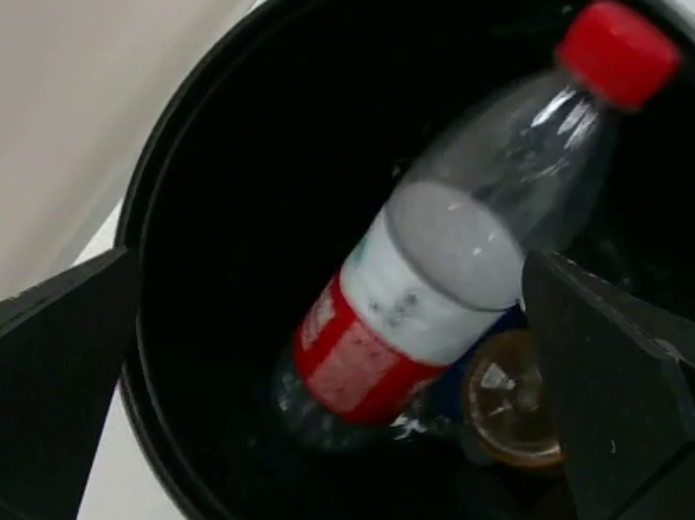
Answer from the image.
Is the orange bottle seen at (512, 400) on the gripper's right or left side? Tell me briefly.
Right for the orange bottle seen at (512, 400).
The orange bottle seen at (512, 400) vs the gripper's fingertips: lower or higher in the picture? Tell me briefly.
In the picture, the orange bottle seen at (512, 400) appears lower than the gripper's fingertips.
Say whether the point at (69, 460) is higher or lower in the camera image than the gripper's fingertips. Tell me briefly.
In the camera image, the point at (69, 460) appears lower than the gripper's fingertips.
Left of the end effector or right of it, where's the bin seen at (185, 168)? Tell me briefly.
For the bin seen at (185, 168), it's left.
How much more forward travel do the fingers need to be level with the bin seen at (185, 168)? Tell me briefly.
108 millimetres ahead.
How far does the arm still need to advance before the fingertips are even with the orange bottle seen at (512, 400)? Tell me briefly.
Around 35 millimetres to go.
